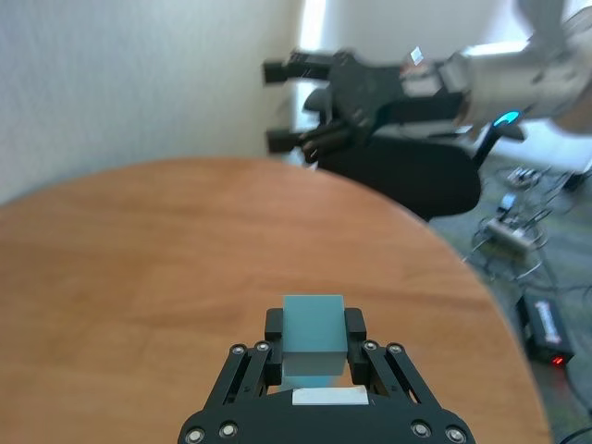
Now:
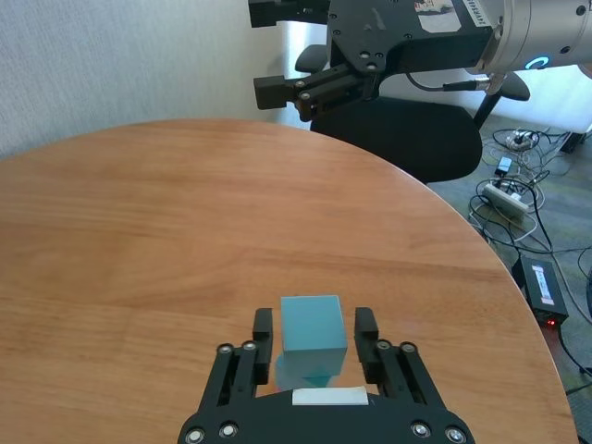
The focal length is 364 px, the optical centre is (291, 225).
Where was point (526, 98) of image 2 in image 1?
[522, 140]
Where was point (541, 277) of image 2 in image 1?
[545, 315]
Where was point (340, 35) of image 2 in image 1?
[338, 95]
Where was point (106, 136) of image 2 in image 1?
[130, 171]
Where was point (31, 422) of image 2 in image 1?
[60, 424]
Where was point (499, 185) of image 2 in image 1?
[501, 222]
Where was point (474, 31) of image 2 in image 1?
[448, 96]
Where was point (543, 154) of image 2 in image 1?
[545, 193]
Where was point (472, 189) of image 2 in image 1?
[474, 225]
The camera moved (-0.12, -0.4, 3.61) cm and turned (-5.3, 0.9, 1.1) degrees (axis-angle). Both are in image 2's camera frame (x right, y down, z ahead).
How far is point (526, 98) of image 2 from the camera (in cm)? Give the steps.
Match in image 1: (522, 140)
Lens distortion: small
Without the rotation = (522, 140) rotated by (5.3, -0.9, -1.1) degrees = (518, 100)
Shift in x = 518 - 526 = -8 px, too small to triangulate
Estimated depth ≈ 101.9 cm
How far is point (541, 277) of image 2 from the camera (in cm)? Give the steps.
Match in image 1: (545, 315)
Lens distortion: small
Without the rotation = (545, 315) rotated by (5.3, -0.9, -1.1) degrees = (534, 275)
Shift in x = 534 - 541 = -7 px, too small to triangulate
Estimated depth ≈ 120.2 cm
